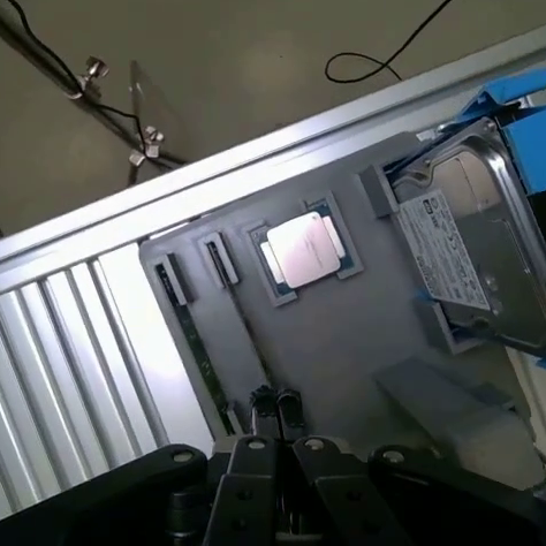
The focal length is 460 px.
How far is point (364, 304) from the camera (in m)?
0.305
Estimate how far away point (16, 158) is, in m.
1.178
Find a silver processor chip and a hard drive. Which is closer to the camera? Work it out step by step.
Silver processor chip: at (303, 249), depth ≈ 29.3 cm
Hard drive: at (480, 259), depth ≈ 19.8 cm
Compare the depths: 19.8 < 29.3
Answer: hard drive
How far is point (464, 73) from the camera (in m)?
0.306
